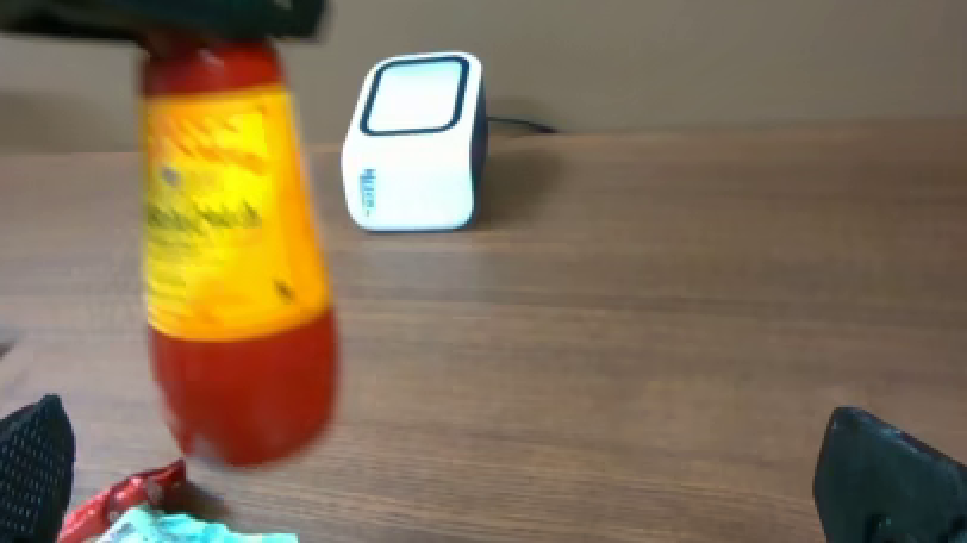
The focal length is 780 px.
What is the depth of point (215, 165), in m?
0.204
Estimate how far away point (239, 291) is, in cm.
20.5
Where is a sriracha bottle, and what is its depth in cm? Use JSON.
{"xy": [239, 289], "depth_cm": 20.5}
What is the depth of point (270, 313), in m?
0.208
